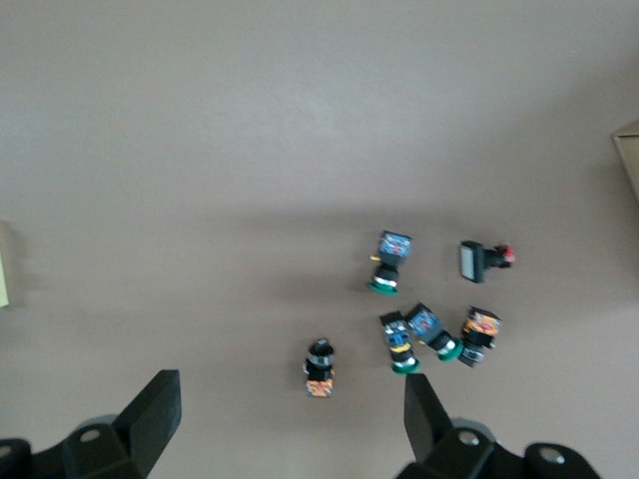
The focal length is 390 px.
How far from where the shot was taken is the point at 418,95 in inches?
18.62

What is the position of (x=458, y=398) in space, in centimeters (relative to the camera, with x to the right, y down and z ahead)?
(19.7, 22.7, 55.3)

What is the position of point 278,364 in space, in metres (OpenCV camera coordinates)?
(-0.062, 0.175, 0.544)

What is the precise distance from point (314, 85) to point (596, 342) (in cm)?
52.0

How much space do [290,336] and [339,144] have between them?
10.55 inches

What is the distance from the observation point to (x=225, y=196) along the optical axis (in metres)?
0.499

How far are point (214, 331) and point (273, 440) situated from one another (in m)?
0.190

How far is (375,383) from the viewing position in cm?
54.9

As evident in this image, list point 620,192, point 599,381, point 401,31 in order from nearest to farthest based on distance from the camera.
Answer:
1. point 401,31
2. point 620,192
3. point 599,381

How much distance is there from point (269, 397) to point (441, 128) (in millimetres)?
437

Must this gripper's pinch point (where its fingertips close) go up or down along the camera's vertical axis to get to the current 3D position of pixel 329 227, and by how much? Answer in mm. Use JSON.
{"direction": "up", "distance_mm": 78}

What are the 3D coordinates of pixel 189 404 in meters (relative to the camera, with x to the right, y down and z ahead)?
(-0.193, 0.238, 0.558)

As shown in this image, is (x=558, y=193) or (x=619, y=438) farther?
(x=619, y=438)

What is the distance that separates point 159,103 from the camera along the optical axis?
1.564 feet

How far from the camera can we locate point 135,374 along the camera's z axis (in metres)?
0.549

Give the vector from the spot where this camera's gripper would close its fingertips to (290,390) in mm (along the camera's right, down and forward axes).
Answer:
(-35, 155, 389)

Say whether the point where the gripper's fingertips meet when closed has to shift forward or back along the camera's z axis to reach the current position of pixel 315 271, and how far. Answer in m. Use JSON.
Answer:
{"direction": "forward", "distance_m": 0.354}

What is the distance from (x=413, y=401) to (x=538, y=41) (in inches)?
19.54

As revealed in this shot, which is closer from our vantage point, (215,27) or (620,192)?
(215,27)

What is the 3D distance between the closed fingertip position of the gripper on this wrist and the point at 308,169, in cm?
36.1

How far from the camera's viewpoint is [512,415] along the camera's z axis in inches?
21.98

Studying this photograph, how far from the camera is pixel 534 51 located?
462mm

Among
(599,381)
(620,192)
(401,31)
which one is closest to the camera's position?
(401,31)

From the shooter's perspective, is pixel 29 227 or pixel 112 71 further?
pixel 29 227

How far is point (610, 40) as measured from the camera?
45.9 cm

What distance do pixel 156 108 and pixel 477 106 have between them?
399 millimetres

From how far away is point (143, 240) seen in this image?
0.510m
